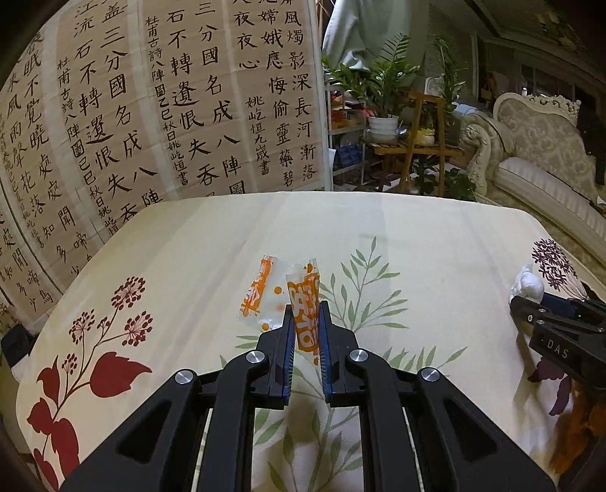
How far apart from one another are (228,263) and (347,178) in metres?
1.228

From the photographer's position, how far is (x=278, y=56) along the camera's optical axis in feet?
1.916

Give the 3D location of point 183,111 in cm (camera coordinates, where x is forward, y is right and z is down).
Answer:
(54.0, -37.6, -44.0)

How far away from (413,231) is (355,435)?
0.726ft

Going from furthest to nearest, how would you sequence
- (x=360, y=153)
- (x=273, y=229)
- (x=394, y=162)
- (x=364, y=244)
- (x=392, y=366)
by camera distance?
(x=360, y=153), (x=394, y=162), (x=273, y=229), (x=364, y=244), (x=392, y=366)

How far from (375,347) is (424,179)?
4.398 feet

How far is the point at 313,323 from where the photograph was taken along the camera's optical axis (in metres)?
0.111

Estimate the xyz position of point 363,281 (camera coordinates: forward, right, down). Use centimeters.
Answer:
(20.3, 5.1, 2.4)

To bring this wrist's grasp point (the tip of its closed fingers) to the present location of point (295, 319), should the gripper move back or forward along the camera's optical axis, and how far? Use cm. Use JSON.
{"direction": "back", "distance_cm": 1.9}

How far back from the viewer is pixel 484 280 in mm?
183

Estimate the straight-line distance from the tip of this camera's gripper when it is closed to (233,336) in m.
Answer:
0.075

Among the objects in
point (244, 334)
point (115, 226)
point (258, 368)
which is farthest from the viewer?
point (115, 226)

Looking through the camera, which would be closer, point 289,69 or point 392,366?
point 392,366

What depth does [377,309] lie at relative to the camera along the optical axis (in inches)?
7.04

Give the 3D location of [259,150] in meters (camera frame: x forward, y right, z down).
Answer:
(0.762, -0.167, -0.374)

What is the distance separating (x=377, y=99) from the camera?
924 millimetres

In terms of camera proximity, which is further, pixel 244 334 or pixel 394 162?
pixel 394 162

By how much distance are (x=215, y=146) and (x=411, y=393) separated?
79.9 cm

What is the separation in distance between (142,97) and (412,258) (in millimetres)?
781

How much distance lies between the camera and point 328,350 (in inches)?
3.24

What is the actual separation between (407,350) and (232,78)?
81.6 cm

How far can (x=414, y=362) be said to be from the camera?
0.139 meters

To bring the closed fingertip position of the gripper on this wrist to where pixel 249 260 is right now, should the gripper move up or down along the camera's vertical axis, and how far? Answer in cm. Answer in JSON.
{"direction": "up", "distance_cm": 2.8}

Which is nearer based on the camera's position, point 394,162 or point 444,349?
point 444,349

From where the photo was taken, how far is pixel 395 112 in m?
0.991

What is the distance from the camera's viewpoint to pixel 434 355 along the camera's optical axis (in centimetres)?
14.0

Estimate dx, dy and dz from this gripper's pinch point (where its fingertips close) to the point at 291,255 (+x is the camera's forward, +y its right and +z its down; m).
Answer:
(0.108, -0.015, -0.034)
